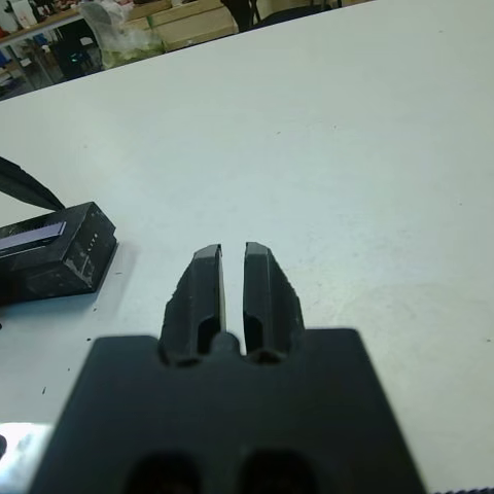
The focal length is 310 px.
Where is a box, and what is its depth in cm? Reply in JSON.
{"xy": [48, 271], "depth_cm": 18.4}
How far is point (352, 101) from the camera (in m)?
0.287
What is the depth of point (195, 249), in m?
0.202
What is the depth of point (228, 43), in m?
0.531
